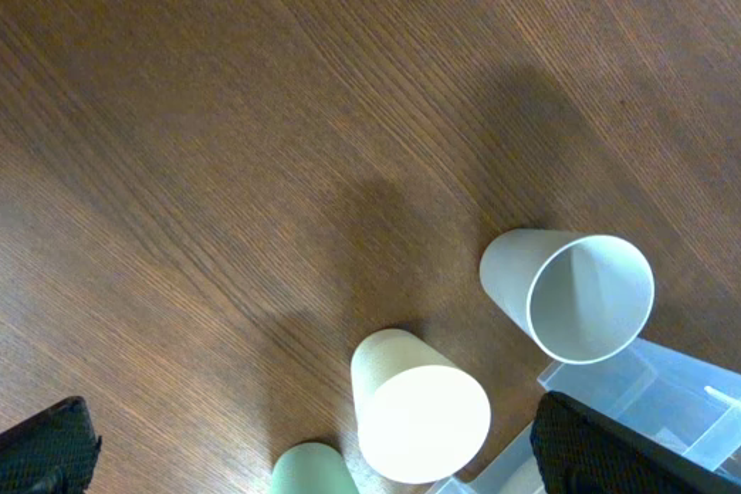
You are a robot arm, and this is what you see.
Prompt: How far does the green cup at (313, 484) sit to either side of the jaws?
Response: left: 4 mm

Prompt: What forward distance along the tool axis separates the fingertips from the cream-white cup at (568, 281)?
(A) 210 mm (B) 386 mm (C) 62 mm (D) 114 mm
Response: (A)

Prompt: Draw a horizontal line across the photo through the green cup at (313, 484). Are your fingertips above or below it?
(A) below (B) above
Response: (B)

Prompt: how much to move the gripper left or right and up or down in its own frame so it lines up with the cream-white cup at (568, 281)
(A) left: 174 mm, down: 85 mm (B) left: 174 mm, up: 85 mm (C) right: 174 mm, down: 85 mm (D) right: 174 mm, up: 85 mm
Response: (C)

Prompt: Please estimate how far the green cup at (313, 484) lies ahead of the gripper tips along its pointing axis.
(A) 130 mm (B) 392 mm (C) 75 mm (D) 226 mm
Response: (A)

